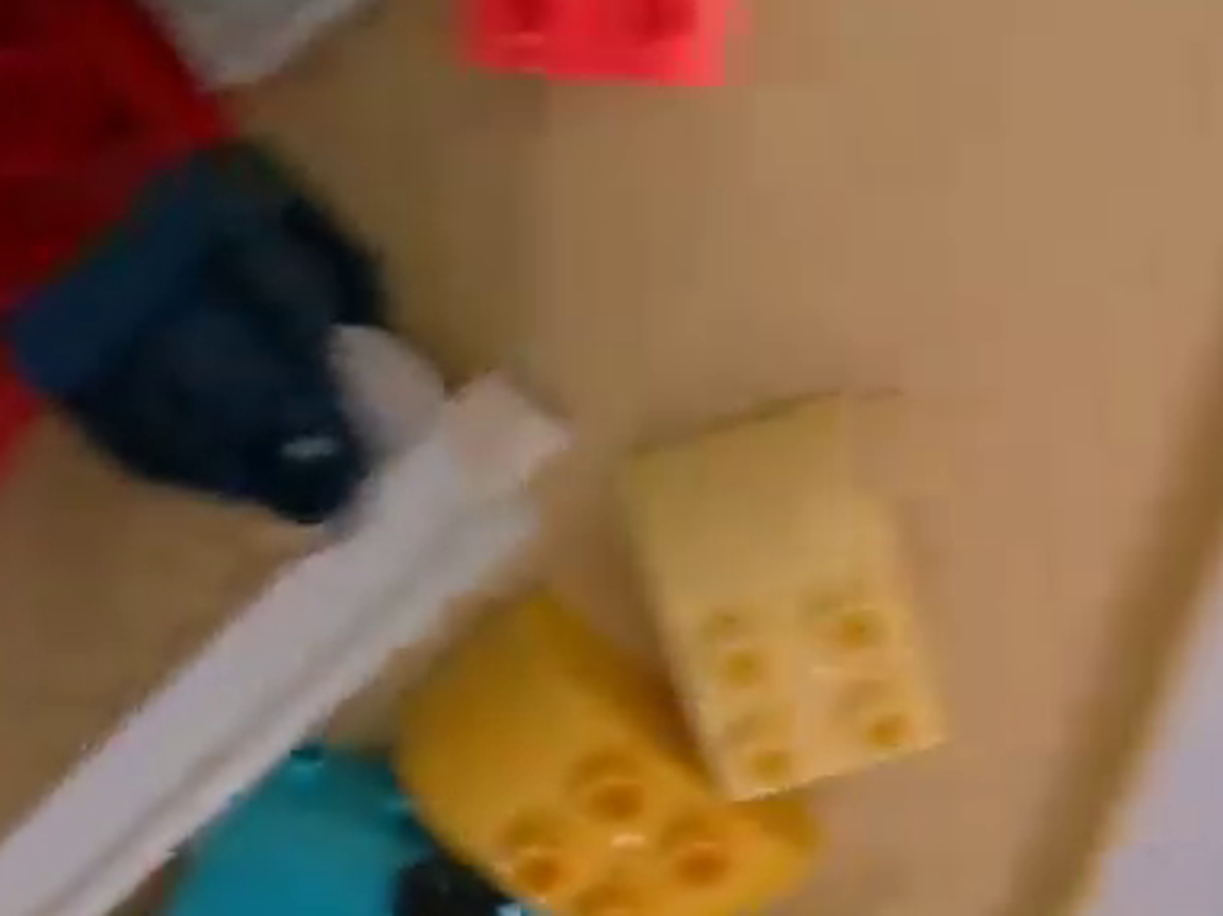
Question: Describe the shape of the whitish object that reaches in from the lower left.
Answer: It is long, narrow and mostly straight, like a bar.

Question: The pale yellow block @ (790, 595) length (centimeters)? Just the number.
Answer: 5.1

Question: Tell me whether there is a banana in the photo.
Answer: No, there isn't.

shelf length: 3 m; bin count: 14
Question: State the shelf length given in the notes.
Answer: 3 m

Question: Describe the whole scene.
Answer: Several colourful toy-like blocks, including yellow, red and teal ones, lie on a tan surface. A dark blue object sits on the left, and a long whitish bar reaches in diagonally from the lower left. The image is rather blurry.

